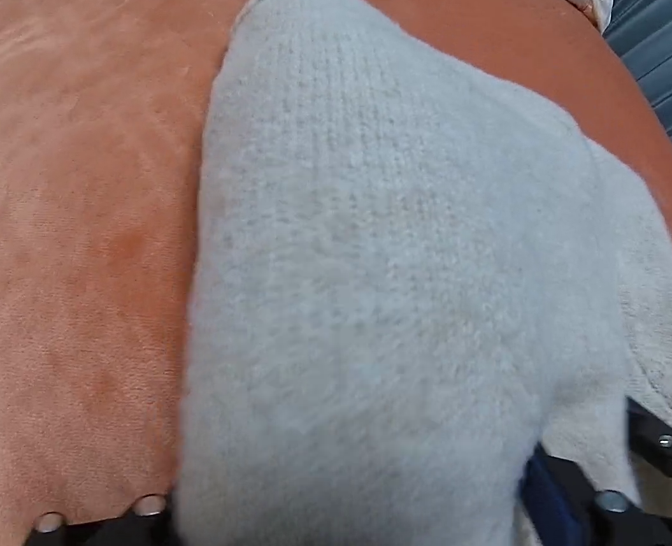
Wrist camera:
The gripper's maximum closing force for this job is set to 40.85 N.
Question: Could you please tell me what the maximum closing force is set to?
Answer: The maximum closing force is set to 40.85 N.

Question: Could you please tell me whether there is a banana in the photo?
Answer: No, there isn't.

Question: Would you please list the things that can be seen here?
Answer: In view are a pale grey knitted item, a soft orange surface, black gripper parts and a bit of blue-grey material in the top right corner.

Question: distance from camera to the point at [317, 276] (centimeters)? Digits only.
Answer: 7.6

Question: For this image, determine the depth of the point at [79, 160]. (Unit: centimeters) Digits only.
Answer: 13.2

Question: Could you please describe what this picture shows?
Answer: A close-up view shows a pale grey knitted fabric item lying on a soft orange surface, with parts of a black gripper with metal fasteners at the bottom edge.

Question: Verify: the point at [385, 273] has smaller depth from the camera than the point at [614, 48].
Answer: yes

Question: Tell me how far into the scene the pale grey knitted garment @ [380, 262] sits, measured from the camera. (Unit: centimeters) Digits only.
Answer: 7.9

